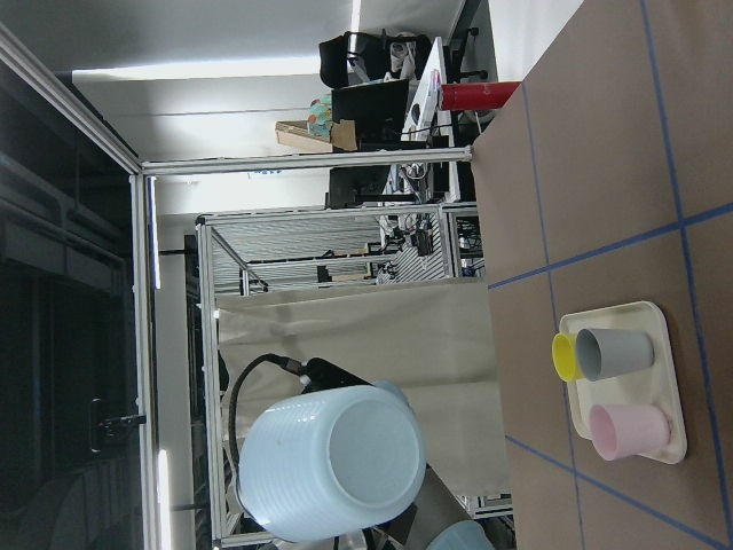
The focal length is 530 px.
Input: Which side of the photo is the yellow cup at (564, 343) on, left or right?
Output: Right.
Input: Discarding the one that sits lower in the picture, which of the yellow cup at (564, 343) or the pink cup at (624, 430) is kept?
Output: The yellow cup.
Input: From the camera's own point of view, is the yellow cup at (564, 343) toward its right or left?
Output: Right.
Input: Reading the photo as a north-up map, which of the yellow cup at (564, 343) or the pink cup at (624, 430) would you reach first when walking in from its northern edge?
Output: The yellow cup.
